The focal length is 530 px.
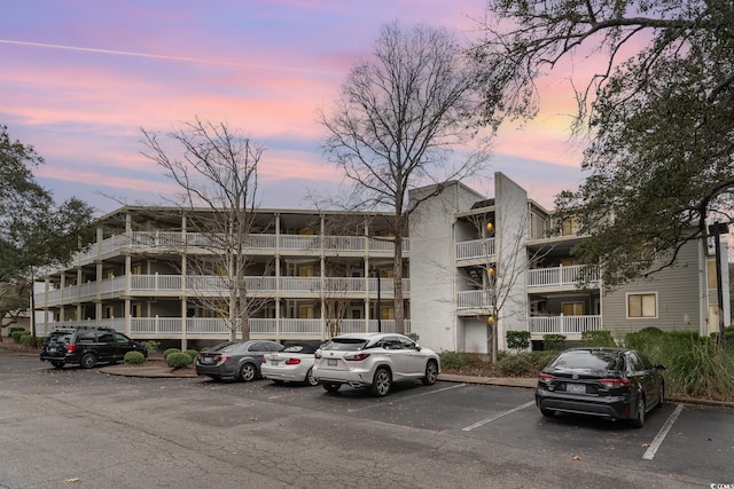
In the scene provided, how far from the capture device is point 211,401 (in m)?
13.1

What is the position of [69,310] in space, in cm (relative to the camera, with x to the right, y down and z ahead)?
(-2662, 595, 4762)

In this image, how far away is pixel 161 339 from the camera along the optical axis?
32.6 metres

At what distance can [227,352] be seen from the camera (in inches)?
672

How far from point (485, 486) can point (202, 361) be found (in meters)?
12.7

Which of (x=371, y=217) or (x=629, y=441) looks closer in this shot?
(x=629, y=441)

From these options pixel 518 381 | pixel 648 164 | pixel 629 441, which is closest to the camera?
pixel 629 441

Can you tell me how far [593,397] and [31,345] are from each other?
40886mm

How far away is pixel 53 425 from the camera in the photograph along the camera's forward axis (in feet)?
32.5

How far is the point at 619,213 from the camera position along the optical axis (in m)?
13.7

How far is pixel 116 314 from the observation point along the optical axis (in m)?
38.8

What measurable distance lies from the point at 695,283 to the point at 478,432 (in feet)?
63.2

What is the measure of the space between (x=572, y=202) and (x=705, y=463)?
8681 mm

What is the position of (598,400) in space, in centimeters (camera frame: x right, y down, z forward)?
(410, 276, 944)

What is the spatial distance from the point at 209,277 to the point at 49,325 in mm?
26912

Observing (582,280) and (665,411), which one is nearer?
(665,411)

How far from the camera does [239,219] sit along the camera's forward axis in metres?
24.5

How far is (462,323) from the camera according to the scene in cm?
2988

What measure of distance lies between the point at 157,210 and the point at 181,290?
4818 millimetres

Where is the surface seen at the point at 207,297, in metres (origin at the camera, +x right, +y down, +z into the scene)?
(-8.90, 2.94, 29.62)

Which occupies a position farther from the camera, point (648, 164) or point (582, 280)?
point (582, 280)

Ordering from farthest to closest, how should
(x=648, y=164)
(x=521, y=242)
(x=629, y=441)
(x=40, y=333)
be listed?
1. (x=40, y=333)
2. (x=521, y=242)
3. (x=648, y=164)
4. (x=629, y=441)

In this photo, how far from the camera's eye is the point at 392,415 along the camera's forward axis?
11.2 metres
